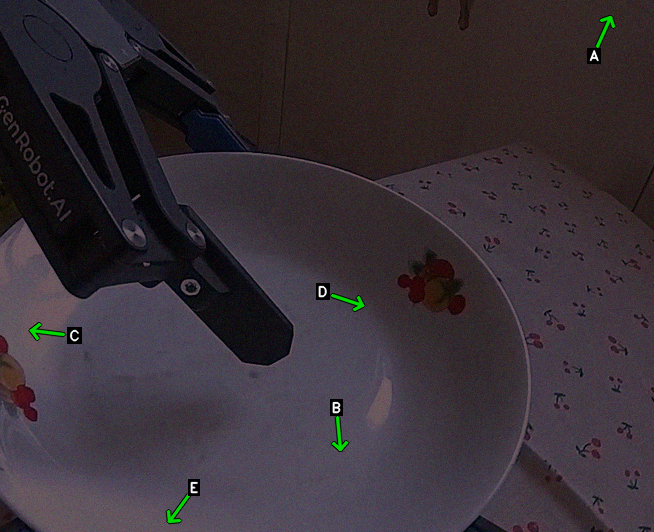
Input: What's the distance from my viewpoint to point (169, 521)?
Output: 112 mm
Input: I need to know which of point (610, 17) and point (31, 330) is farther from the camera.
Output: point (610, 17)
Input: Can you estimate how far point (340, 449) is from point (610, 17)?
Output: 690 mm
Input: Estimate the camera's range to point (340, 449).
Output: 143 mm
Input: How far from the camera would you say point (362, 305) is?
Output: 191 mm
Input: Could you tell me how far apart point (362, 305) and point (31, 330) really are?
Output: 107 mm
